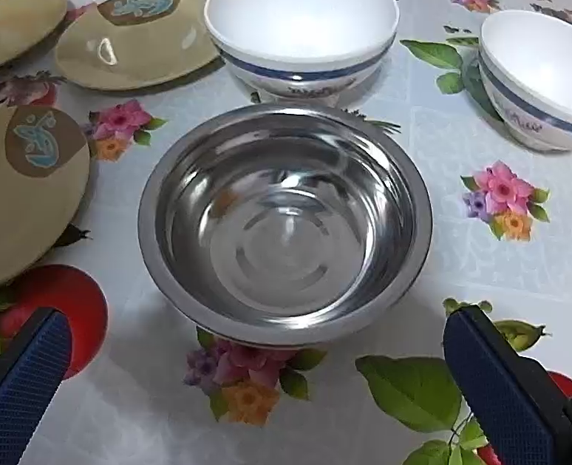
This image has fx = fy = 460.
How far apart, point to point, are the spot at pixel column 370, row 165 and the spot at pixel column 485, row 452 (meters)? Approx. 0.148 m.
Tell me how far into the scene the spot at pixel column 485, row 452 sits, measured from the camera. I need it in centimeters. Approx. 17.1 cm.
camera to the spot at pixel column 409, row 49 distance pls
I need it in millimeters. Approx. 323 mm.
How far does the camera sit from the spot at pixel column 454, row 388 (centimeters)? Approx. 18.9 cm.
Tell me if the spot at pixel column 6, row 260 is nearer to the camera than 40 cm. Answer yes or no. Yes.
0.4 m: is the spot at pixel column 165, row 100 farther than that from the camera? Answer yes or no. No.
